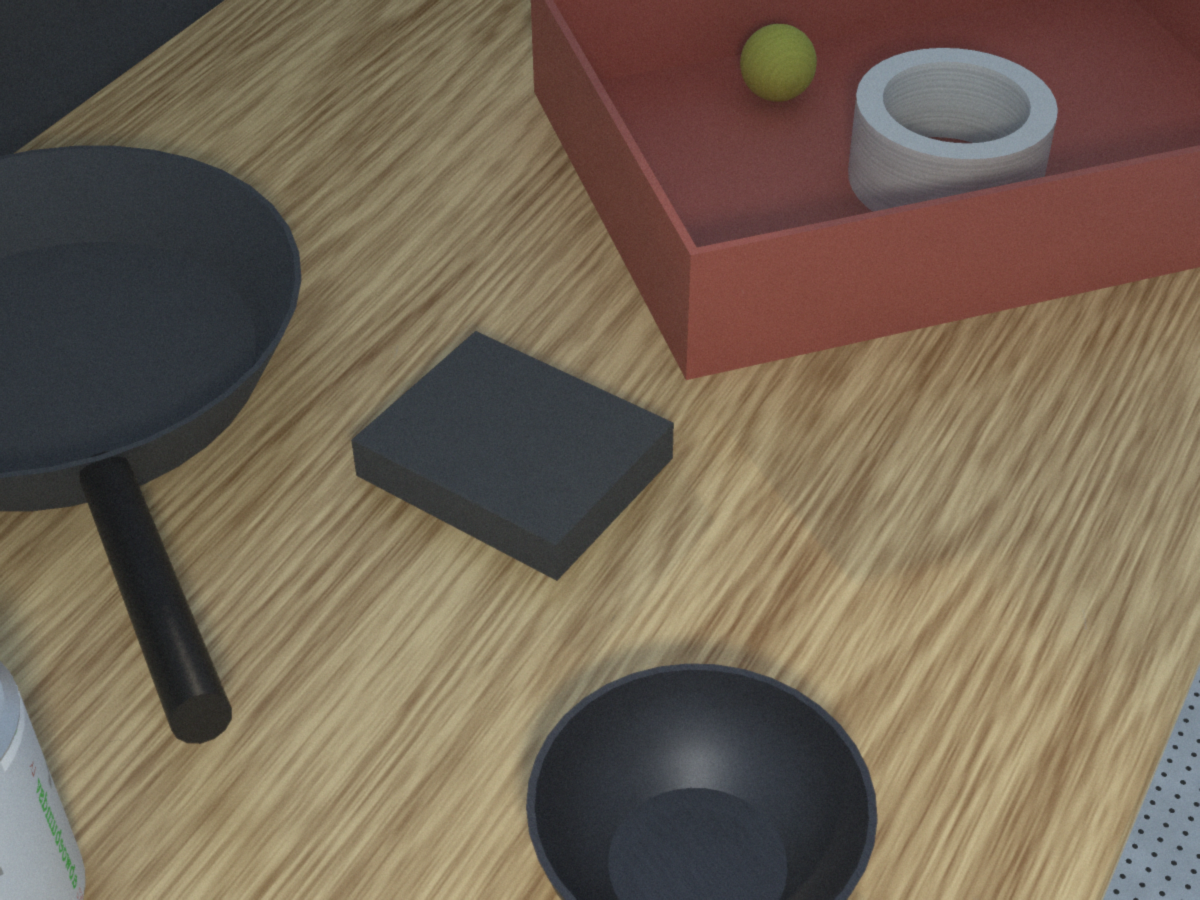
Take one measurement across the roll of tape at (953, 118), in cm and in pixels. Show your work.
Real size ≈ 10.7 cm
Endpoints: (851, 139), (1054, 98)
Apparent size = √((1054 - 851)² + (139 - 98)²) = 207 px
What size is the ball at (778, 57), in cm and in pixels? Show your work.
Real size ≈ 4.2 cm
Endpoints: (778, 24), (778, 101)
Apparent size = 101 - 24 = 77 px
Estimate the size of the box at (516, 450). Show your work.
Real size ≈ 11.4 cm
Endpoints: (406, 392), (625, 507)
Apparent size = √((625 - 406)² + (507 - 392)²) = 247 px
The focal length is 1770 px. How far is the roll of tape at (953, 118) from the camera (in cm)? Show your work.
Depth = focal length × real size / apparent size = 1770 × 10.7 / 207 = 91.5 cm
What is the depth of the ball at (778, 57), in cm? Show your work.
Depth = focal length × real size / apparent size = 1770 × 4.2 / 77 = 96.5 cm
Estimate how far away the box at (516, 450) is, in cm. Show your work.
Depth = focal length × real size / apparent size = 1770 × 11.4 / 247 = 81.7 cm
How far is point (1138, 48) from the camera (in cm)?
104.3
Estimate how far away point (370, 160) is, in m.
0.972
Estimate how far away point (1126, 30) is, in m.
1.057
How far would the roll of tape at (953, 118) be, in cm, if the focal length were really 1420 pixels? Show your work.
Depth = focal length × real size / apparent size = 1420 × 10.7 / 207 = 73.4 cm
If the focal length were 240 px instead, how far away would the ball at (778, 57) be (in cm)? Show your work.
Depth = focal length × real size / apparent size = 240 × 4.2 / 77 = 13.1 cm
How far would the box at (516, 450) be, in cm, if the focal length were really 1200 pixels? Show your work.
Depth = focal length × real size / apparent size = 1200 × 11.4 / 247 = 55.4 cm
